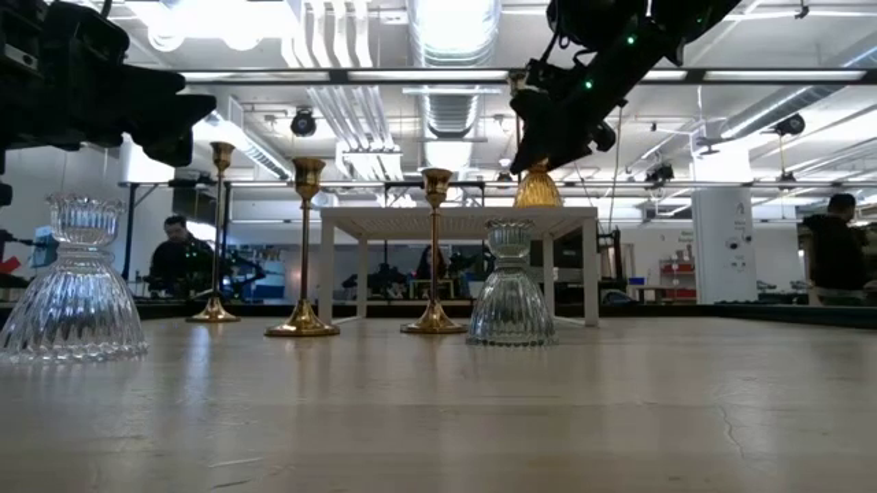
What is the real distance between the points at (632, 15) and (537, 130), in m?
0.176
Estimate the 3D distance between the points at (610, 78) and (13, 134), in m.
0.562
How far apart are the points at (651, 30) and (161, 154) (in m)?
0.508
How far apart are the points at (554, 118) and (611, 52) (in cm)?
9.9
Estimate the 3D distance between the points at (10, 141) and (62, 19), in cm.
11.4
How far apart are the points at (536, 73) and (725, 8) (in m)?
0.200
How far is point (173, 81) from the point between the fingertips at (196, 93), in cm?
2.4
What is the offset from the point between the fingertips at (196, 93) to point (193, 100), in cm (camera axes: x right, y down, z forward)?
-1.4, -0.2, 2.2
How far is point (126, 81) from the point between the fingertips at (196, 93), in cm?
4.8
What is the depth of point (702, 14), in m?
0.452
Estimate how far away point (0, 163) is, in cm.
40.4
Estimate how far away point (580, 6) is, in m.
0.493
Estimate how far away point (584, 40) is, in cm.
50.7
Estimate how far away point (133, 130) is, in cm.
40.8
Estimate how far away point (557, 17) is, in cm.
51.9
